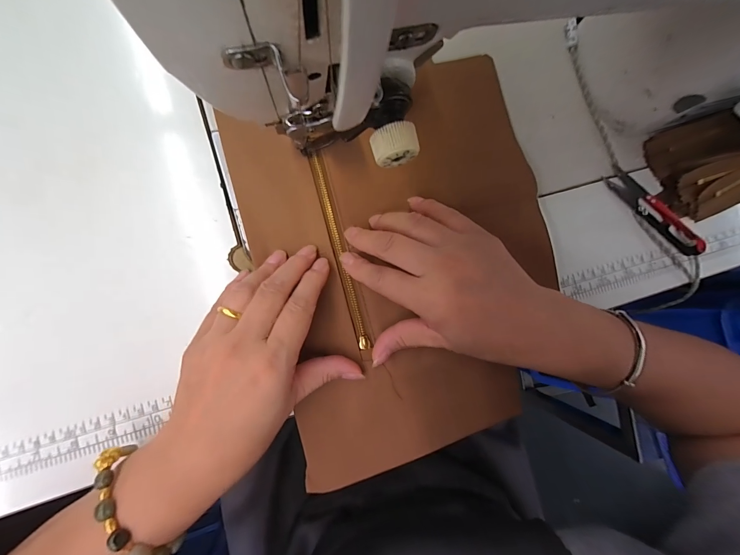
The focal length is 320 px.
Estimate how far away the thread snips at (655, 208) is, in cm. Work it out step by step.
Endpoints: (615, 177), (701, 254)
Physical size ≈ 10.3 cm
Size in pixels = √((701 − 615)² + (254 − 177)²) = 115 px
Distance = focal length × physical size / size in pixels = 320 × 10.3 / 115 = 28.7 cm
